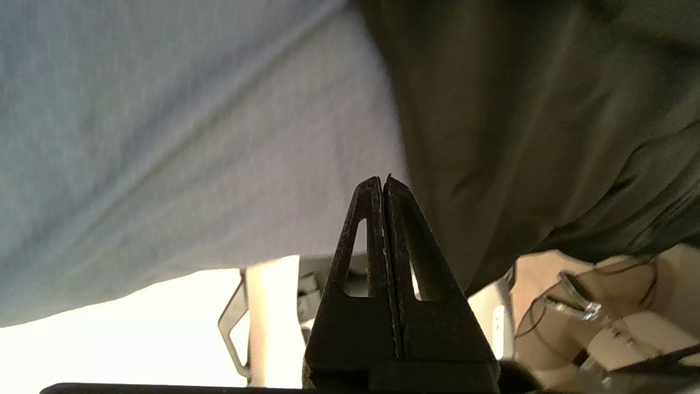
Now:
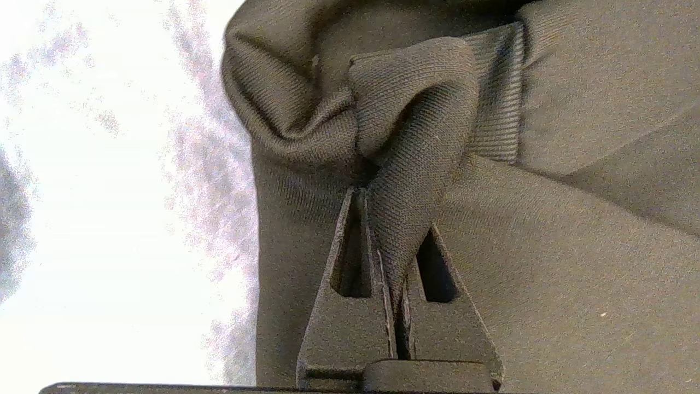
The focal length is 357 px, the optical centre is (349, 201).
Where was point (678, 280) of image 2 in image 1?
out of view
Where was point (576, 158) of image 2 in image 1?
out of view
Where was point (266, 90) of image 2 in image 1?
out of view
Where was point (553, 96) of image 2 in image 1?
out of view
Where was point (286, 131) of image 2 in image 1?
out of view
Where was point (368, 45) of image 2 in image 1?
out of view
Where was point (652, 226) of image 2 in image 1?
out of view
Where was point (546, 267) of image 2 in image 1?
out of view
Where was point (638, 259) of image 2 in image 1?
out of view
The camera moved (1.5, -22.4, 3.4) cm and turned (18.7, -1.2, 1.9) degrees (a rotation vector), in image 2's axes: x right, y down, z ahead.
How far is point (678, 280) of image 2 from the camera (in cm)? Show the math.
Same point in image 1: out of view, so can't triangulate
Depth by eye ≈ 16.3 cm
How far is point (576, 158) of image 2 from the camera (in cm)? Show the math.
Same point in image 1: out of view, so can't triangulate
Depth by eye ≈ 15.1 cm
